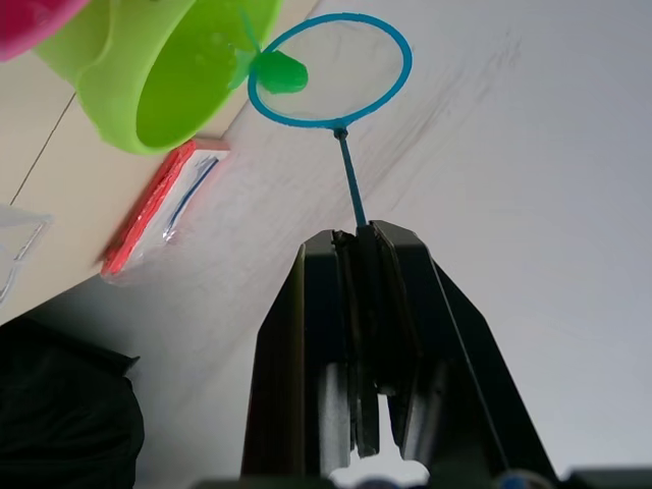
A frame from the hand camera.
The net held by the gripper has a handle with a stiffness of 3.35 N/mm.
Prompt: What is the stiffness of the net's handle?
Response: The handle's stiffness is 3.35 N/mm.

Prompt: Which is at less depth: pixel (217,272) or the point at (277,73)?
Response: The point at (277,73)

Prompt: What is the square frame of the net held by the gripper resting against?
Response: The net's frame is not square; it is a rounded hoop.

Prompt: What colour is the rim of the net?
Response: Blue

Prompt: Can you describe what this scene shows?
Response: A dark two-fingered gripper holds the handle of a small hoop-shaped net over a pale, streaked surface. A soft green item rests at the net's edge, near a cup-like container and a clear plastic packet. Black fabric is visible in the lower left corner.

